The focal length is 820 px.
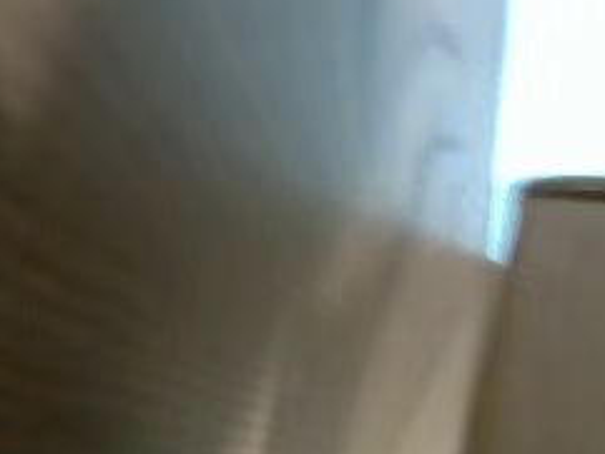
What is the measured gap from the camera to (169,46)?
14.2 centimetres

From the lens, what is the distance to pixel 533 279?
0.09 meters

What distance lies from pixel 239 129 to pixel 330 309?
171mm

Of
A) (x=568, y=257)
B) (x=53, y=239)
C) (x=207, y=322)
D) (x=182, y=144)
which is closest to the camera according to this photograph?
(x=568, y=257)

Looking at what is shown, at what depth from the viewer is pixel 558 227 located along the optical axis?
0.304 ft

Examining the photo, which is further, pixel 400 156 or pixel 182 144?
pixel 400 156

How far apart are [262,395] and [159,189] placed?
151 millimetres

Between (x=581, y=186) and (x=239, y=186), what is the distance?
11.3 cm

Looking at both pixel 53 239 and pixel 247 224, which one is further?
pixel 247 224

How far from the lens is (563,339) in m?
0.09

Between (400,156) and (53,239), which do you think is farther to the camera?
(400,156)

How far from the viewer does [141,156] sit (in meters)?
0.15

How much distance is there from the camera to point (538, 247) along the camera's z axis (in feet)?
0.31

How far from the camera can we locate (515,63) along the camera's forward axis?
53.6 centimetres

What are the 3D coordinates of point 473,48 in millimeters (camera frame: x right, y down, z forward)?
(76, -81, 401)

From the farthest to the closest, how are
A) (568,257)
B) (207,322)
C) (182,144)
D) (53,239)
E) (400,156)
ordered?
(400,156)
(207,322)
(182,144)
(53,239)
(568,257)

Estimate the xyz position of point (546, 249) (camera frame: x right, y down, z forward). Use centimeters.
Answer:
(2.6, 0.3, 9.3)

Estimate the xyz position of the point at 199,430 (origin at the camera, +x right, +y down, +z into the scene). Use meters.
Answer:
(-0.031, 0.062, 0.241)

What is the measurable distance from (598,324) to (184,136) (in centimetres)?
9.4

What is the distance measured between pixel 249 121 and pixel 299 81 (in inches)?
1.00

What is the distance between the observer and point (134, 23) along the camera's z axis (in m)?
0.13

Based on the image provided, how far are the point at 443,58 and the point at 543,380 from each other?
10.90 inches

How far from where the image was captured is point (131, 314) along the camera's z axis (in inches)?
6.60
